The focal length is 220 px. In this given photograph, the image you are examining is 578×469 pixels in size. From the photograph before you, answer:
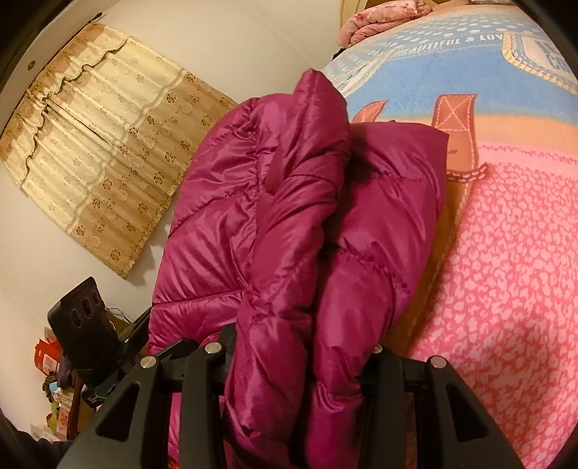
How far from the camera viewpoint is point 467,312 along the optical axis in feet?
0.25

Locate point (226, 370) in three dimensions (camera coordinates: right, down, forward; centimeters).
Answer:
(-2.3, 4.2, 6.9)

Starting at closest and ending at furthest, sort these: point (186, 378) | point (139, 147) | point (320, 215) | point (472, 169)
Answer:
1. point (186, 378)
2. point (320, 215)
3. point (472, 169)
4. point (139, 147)

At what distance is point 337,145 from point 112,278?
1756mm

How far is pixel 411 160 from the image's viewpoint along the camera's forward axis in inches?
3.68

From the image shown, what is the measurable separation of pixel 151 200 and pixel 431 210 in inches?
61.32

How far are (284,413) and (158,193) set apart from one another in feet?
5.08

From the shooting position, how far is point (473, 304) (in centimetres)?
7.7

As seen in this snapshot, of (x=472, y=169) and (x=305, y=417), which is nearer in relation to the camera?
(x=305, y=417)

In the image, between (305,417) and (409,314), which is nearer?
(305,417)

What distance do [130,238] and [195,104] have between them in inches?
40.41

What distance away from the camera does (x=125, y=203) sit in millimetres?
1153

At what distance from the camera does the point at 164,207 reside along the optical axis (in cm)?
130.5

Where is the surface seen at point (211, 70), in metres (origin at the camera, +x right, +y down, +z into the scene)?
(-0.613, -1.373, 1.209)

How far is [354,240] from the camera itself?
8.5 centimetres

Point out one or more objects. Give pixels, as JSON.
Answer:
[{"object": "patterned curtain", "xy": [105, 148]}]

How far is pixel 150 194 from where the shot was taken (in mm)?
1231

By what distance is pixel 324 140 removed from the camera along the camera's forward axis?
93 millimetres
